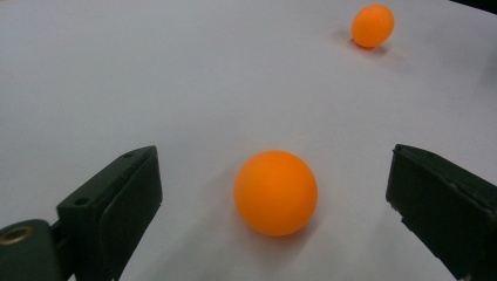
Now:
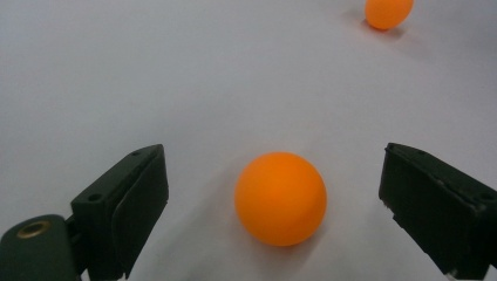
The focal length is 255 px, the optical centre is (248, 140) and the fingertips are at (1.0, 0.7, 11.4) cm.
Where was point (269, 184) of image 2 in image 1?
[265, 178]
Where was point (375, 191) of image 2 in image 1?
[378, 193]
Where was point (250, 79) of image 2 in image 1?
[245, 89]
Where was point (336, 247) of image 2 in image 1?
[329, 240]
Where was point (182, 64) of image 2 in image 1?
[181, 75]
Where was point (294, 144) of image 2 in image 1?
[289, 148]
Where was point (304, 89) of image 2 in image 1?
[297, 99]
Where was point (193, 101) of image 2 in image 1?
[192, 108]
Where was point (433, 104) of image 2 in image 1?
[417, 113]
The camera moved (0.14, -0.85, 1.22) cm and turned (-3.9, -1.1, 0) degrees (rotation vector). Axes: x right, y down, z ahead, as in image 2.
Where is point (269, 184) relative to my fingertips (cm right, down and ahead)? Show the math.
In image 1: (265, 178)
Lens distortion: small
Corrected for the turn = (265, 178) rotated by (3.9, 1.1, 0) degrees = (270, 160)
Disparity in y = 160 - 184 = -24 px
Pixels from centre = 160 - 140 = 20 px
Depth = (focal length * move down - pixels from centre * move ahead) / disparity = (255 * (-0.85) - 20 * 1.22) / (-24) = (-216.75 - 24.4) / (-24) = -241.15 / (-24) = 10.0 cm
Right of the camera = (x - centre x) * depth / focal length = (269 - 248) * 10.0 / 255 = 0.8 cm
Down from the camera = (y - centre y) * depth / focal length = (184 - 140) * 10.0 / 255 = 1.7 cm
From the fingertips = (right, down, depth) - fingertips = (0.8, 1.7, 10.0) - (1.0, 0.7, 11.4) = (-0.2, 1.0, -1.4) cm
Is that point where the fingertips would close? yes
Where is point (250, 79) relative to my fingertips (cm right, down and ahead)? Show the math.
In image 1: (245, 89)
Lens distortion: small
Corrected for the turn = (245, 89) rotated by (3.9, 1.1, 0) degrees = (250, 71)
Disparity in y = 71 - 79 = -8 px, too small to triangulate
Estimated depth: about 18.9 cm
Right of the camera = (x - centre x) * depth / focal length = (250 - 248) * 18.9 / 255 = 0.1 cm
Down from the camera = (y - centre y) * depth / focal length = (79 - 140) * 18.9 / 255 = -4.5 cm
From the fingertips = (right, down, depth) - fingertips = (0.1, -4.5, 18.9) - (1.0, 0.7, 11.4) = (-0.9, -5.2, 7.5) cm
Is that point where the fingertips would close? no
